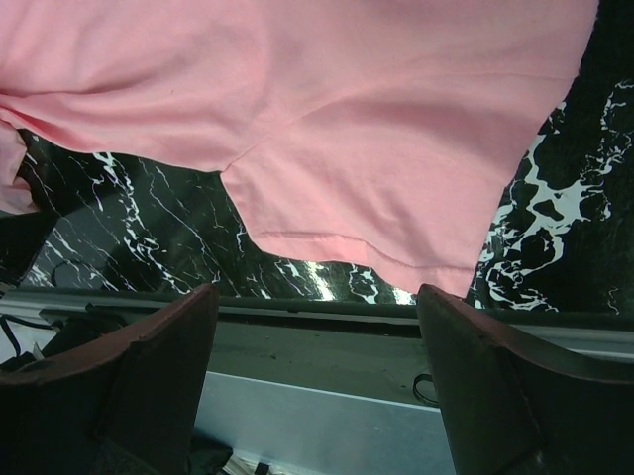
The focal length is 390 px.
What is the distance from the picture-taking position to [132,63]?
23.8 cm

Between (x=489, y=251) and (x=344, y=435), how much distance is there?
0.41 metres

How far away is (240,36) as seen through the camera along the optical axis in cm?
20.7

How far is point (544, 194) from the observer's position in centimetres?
21.1

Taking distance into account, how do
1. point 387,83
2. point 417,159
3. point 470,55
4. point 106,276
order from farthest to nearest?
point 106,276 > point 417,159 > point 387,83 > point 470,55

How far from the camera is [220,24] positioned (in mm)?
206

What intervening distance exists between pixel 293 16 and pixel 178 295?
329 mm

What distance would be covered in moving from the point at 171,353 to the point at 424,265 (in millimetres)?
195

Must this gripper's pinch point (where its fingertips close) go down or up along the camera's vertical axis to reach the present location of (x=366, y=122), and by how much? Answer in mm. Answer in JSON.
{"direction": "up", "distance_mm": 86}

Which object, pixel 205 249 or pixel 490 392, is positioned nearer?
pixel 490 392

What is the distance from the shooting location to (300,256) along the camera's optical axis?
29.8 centimetres

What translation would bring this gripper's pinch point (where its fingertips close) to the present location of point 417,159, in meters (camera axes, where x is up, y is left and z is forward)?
(0.067, -0.057, 0.074)

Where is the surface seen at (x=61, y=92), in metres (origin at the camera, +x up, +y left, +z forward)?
(0.106, 0.183, 0.271)

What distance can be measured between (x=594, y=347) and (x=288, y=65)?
0.934ft

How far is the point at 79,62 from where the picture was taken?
0.816 ft

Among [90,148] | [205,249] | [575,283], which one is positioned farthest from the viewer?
[205,249]

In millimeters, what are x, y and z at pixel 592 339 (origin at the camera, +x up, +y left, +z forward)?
(-70, -194, 274)

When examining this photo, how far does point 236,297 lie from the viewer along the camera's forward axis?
0.40 meters

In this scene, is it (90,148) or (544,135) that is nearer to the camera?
(544,135)

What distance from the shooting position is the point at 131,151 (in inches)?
11.21

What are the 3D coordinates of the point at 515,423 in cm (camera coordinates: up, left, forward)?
(-3.6, -3.8, 7.6)

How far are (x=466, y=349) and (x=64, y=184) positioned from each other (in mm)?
387

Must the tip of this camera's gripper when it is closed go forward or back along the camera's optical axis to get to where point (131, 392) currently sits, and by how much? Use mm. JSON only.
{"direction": "back", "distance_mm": 68}

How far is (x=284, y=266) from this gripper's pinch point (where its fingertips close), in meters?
0.19

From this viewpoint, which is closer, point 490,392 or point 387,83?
point 490,392

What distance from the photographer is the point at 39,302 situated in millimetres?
597

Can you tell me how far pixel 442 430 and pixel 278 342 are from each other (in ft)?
0.69
